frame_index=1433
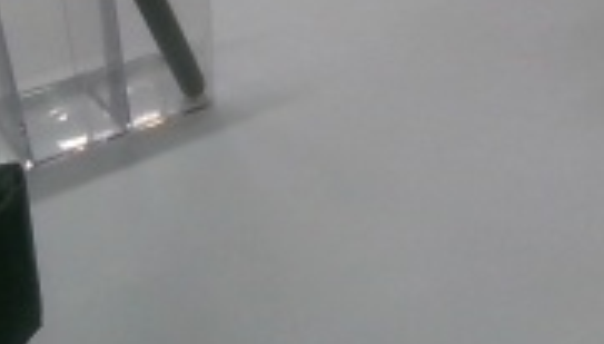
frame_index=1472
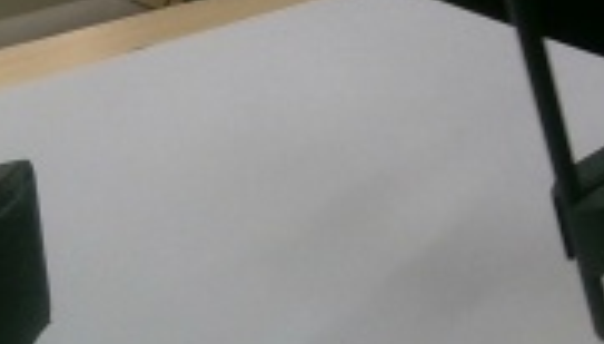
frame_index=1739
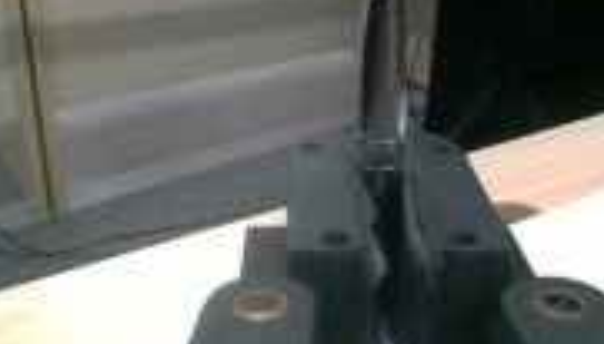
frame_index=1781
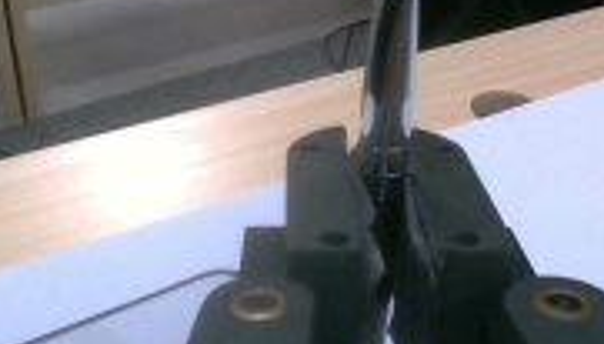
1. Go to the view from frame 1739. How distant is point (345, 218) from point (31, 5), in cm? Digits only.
135.6
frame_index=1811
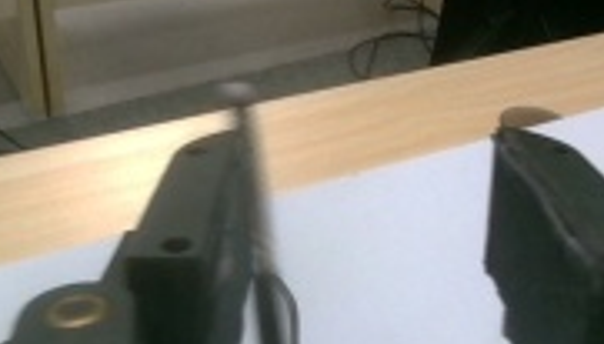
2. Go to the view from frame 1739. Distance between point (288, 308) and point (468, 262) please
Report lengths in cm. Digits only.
2.0
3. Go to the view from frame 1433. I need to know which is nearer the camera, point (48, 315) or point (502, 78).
point (48, 315)
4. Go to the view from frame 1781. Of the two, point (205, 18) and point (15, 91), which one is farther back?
point (205, 18)
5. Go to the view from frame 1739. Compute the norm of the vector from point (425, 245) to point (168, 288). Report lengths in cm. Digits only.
34.0
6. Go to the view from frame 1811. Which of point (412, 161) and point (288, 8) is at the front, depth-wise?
point (412, 161)
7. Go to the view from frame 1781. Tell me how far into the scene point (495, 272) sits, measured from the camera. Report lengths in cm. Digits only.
7.7
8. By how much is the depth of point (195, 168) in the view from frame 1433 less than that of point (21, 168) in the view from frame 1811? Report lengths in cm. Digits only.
7.9
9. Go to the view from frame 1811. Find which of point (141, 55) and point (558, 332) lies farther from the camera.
point (141, 55)
